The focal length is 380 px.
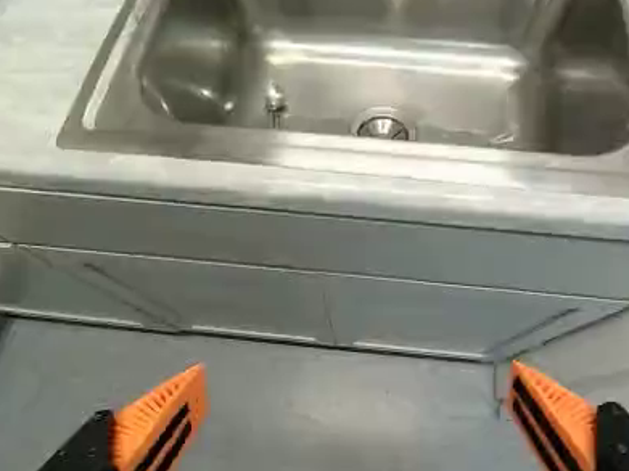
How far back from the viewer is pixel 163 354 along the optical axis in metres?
1.180

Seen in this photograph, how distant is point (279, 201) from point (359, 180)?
0.261 feet

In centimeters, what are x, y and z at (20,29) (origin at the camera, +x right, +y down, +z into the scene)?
(-34.0, -23.6, 50.9)

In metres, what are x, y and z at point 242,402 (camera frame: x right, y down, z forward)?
(-0.212, 0.489, 1.096)

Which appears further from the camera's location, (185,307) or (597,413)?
(185,307)

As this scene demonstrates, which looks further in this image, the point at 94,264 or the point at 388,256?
the point at 94,264

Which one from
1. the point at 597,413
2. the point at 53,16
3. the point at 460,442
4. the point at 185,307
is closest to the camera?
the point at 597,413

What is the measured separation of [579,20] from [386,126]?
0.306m

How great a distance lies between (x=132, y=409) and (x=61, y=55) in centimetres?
47.5

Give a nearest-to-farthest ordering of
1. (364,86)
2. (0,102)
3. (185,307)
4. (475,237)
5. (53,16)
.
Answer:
(475,237), (0,102), (53,16), (364,86), (185,307)

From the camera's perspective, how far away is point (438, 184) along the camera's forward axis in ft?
1.175

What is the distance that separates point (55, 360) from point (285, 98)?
3.532 ft

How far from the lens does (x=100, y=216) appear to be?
470 mm

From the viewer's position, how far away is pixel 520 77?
656 millimetres

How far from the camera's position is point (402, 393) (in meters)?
1.065

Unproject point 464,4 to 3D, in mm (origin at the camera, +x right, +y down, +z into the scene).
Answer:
(242, -371, 645)

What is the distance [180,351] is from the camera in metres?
1.180

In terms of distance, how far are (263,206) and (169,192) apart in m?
0.091

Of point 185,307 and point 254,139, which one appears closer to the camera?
point 254,139

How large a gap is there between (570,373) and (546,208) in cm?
53.6

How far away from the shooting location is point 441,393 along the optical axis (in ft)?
3.457

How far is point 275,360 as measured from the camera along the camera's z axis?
1142 mm

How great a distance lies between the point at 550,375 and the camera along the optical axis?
0.752 meters
